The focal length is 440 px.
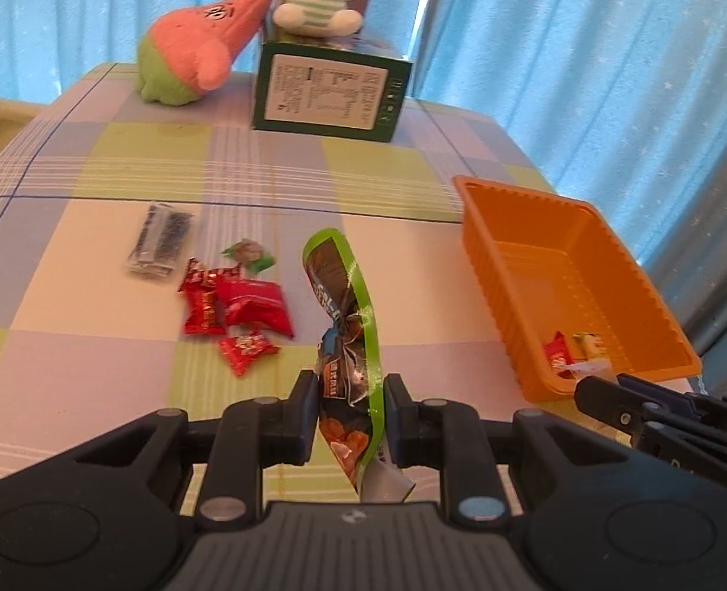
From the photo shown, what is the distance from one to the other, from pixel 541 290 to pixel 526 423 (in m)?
0.407

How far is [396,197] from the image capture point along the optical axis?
1.697 ft

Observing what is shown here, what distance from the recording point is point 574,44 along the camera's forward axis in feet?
2.444

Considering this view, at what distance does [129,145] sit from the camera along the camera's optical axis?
464mm

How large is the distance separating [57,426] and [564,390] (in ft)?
1.139

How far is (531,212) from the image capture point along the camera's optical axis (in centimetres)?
49.2

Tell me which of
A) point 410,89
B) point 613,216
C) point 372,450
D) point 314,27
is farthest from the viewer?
point 613,216

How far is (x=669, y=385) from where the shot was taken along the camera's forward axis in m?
0.403

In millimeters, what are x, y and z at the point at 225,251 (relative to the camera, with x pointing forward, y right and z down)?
(379, -123, -39)

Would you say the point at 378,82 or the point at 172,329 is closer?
the point at 172,329

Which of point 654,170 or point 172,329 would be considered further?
point 654,170

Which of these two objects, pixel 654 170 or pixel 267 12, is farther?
pixel 654 170

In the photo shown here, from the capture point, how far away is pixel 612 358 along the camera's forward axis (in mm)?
414

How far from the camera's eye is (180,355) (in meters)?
0.303

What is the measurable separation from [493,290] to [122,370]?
0.319 m

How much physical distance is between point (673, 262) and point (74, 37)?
1780mm

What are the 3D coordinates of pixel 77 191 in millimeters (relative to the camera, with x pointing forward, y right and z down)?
(388, -302, -107)

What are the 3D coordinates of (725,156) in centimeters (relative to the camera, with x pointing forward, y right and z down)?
(81.6, 94.2, -34.4)

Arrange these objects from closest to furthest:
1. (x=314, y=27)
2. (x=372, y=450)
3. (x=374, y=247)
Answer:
(x=372, y=450) < (x=374, y=247) < (x=314, y=27)

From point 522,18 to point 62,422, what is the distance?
0.953m

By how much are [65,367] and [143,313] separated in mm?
77

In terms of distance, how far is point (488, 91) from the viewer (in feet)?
2.777

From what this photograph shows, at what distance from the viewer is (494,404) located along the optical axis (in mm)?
343
